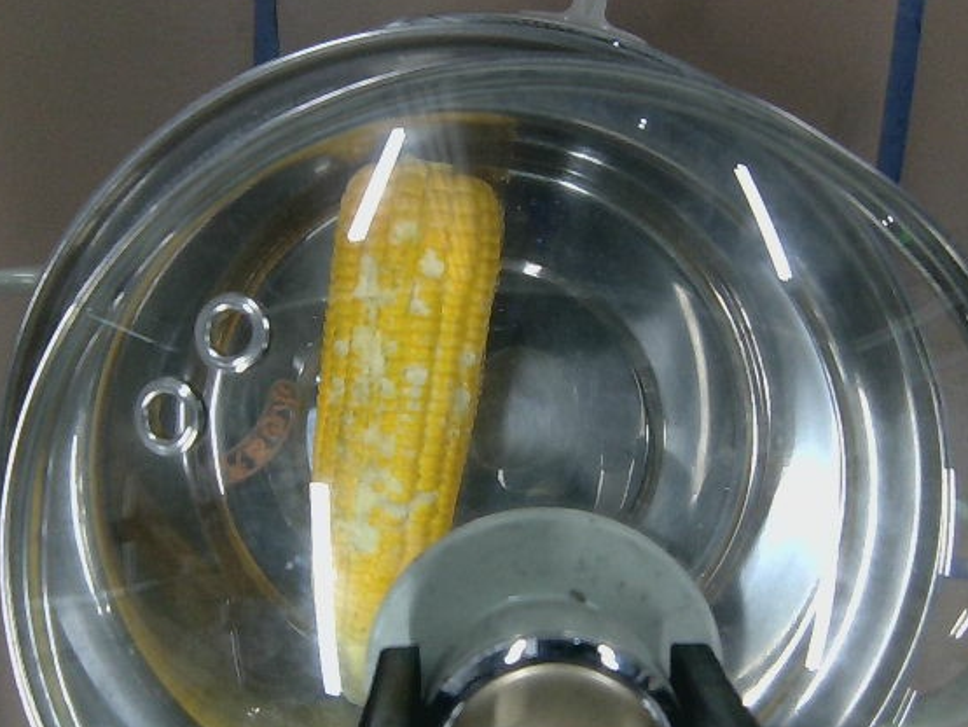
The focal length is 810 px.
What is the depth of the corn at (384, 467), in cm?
24.4
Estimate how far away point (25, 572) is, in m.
0.198
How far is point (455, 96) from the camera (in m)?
0.196
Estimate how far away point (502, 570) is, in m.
0.153
